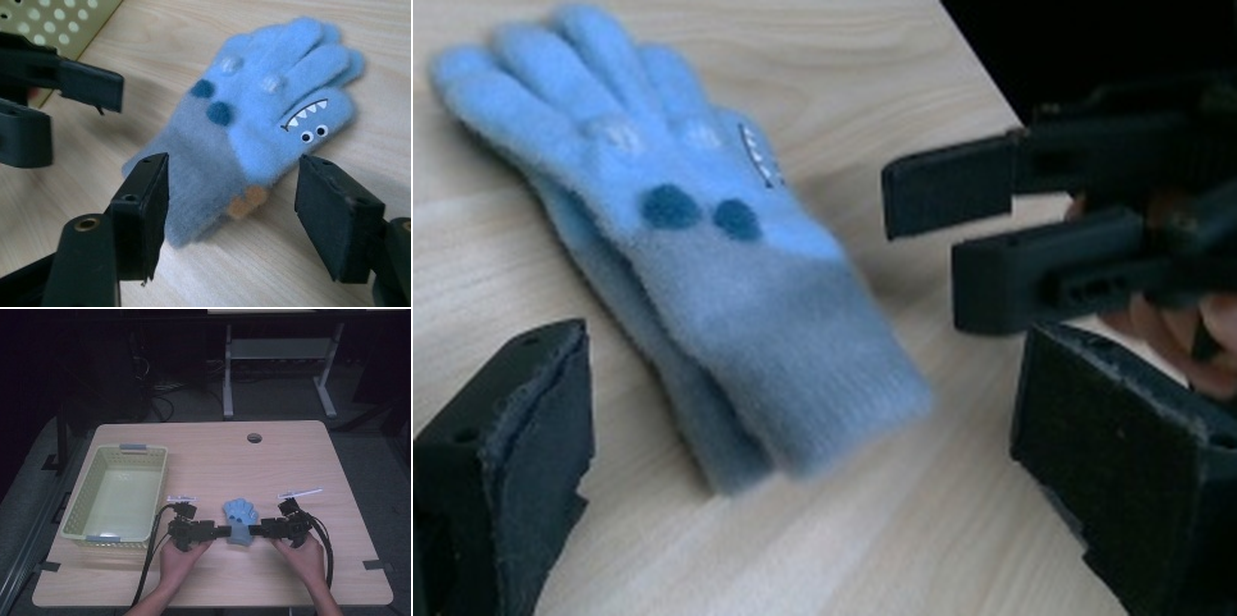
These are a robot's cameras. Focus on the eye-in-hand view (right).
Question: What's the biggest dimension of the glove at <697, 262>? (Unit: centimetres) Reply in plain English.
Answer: It's 12.4 cm long.

